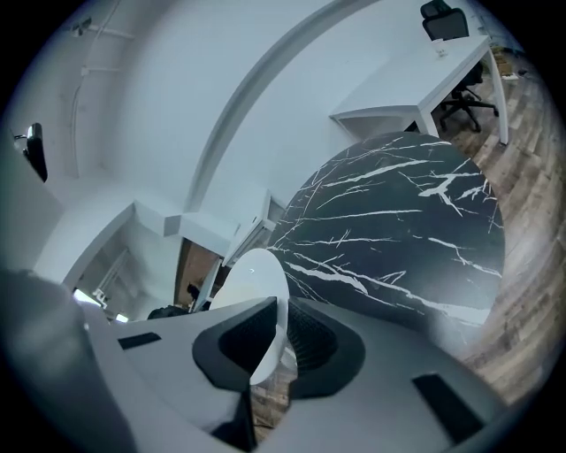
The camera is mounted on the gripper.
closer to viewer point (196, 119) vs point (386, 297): point (386, 297)
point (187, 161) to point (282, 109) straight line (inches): 40
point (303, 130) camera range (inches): 41
